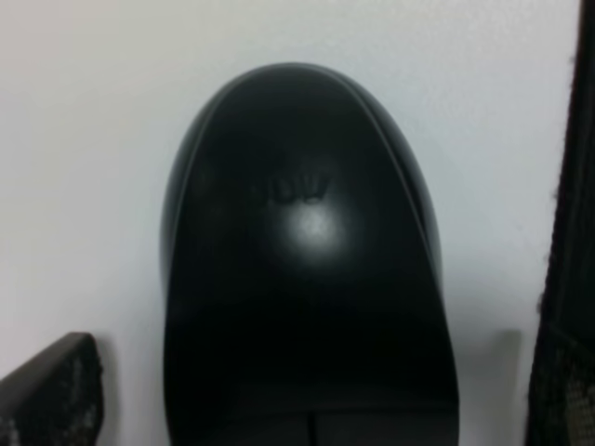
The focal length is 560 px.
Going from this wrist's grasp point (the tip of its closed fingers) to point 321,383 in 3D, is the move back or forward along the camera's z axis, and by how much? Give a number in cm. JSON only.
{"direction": "back", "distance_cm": 2.1}

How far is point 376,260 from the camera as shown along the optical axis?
9.6 cm

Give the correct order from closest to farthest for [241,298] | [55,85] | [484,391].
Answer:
1. [241,298]
2. [55,85]
3. [484,391]

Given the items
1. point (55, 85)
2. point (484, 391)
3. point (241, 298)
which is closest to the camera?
point (241, 298)

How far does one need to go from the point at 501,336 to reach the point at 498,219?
0.030 meters

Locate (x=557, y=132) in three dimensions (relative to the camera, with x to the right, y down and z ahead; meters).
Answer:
(0.056, -0.020, 0.121)

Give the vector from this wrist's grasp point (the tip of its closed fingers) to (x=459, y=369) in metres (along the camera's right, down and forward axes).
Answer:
(0.036, 0.004, 0.018)

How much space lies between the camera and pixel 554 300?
134 mm

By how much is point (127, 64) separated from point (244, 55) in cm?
2.4

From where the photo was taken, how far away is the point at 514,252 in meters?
0.131

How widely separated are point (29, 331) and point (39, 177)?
0.038 metres

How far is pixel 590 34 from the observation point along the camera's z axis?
0.114 m

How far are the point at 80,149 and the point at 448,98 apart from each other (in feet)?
0.260

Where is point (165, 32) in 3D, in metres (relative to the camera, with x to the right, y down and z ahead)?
(-0.026, -0.039, 0.114)

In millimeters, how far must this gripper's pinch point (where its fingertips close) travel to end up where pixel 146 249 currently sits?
47

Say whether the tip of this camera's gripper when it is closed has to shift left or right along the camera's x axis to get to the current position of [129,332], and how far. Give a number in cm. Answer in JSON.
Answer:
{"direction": "left", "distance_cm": 4.5}

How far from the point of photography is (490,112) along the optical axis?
0.120 metres

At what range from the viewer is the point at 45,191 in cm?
12.4

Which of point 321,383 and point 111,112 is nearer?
point 321,383

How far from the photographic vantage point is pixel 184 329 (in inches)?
3.84

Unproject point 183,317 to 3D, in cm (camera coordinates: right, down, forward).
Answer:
(-1.9, 1.6, 9.8)

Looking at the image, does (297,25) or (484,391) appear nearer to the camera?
(297,25)

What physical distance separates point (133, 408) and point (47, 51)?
0.086 m

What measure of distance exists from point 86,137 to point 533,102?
9.5 centimetres

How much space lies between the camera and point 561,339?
0.352 feet

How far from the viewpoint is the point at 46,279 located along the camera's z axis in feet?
0.429
